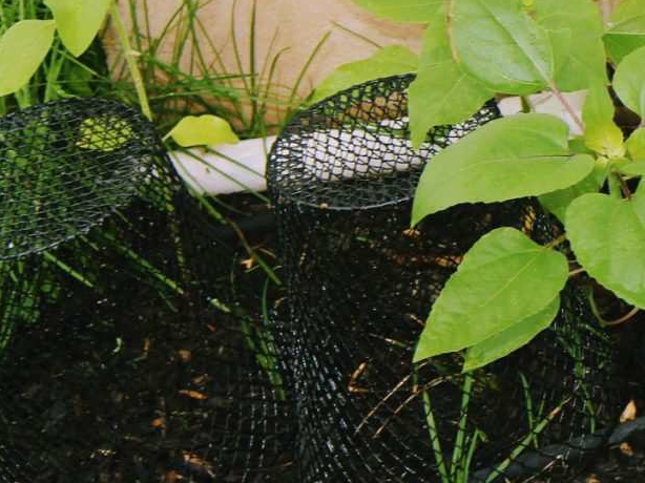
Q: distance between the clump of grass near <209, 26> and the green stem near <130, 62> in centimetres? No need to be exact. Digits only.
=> 14
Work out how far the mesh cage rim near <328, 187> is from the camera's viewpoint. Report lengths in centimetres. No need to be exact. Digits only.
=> 107
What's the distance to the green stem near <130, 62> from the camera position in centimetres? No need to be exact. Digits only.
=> 124
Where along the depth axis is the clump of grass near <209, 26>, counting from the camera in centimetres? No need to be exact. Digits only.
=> 138
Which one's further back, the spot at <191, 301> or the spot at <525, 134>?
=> spot at <191, 301>
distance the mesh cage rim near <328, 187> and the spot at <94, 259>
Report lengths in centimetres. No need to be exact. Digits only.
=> 21
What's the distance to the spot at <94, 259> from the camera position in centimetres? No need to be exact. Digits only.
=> 119
